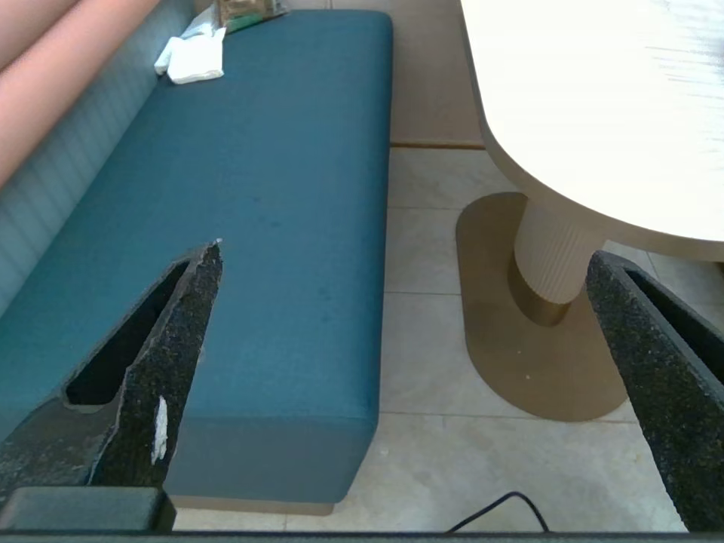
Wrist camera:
What's the difference between how far the spot at pixel (182,90) is and how far the spot at pixel (252,413) is from the camera in cm?
Around 47.8 centimeters
What's the difference between how far the spot at pixel (463,160) is and how far the spot at pixel (335,489) is from the camera in cm?
Around 78.6 centimeters
What's the difference between how far the spot at pixel (556,372) is and how far the spot at pixel (105,123) is from the camera in cm?
Around 16.1 centimeters
